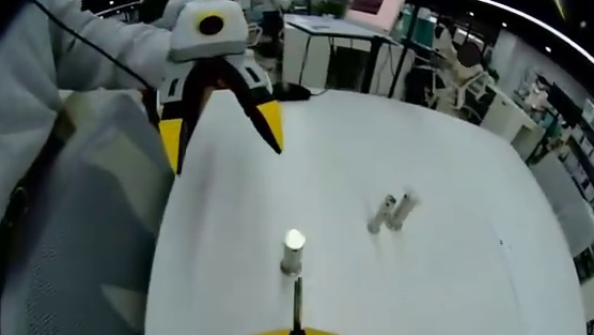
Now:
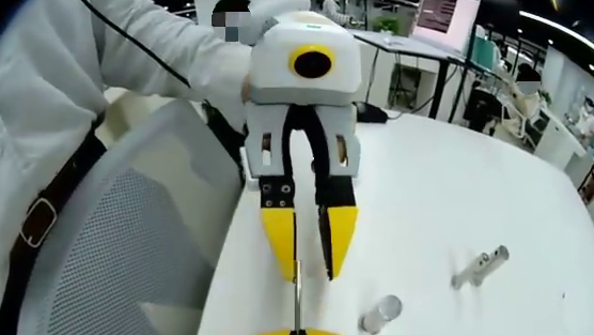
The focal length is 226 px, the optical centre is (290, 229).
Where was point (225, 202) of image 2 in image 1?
[164, 180]
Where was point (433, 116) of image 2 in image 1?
[365, 91]
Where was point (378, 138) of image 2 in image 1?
[301, 112]
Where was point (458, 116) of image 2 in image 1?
[398, 92]
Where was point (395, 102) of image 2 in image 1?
[336, 84]
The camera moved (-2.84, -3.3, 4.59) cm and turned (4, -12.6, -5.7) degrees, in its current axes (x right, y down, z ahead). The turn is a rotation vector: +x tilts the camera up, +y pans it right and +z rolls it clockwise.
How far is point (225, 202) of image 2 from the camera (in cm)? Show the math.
In image 1: (164, 180)
Lens distortion: too large to triangulate
Depth ~ 31.1 cm
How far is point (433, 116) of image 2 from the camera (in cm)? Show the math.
In image 1: (365, 91)
Lens distortion: too large to triangulate
Depth ~ 69.5 cm
